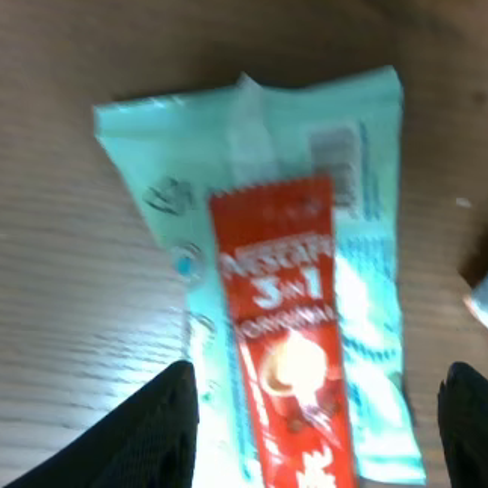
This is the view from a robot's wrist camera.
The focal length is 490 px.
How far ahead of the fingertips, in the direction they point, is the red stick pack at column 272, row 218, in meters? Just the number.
0.045

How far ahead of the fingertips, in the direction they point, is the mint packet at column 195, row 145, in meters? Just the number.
0.053

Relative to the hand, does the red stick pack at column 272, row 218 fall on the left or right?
left

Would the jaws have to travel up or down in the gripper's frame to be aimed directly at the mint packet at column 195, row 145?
up

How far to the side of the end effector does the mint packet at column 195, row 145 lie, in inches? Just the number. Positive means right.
-1.2

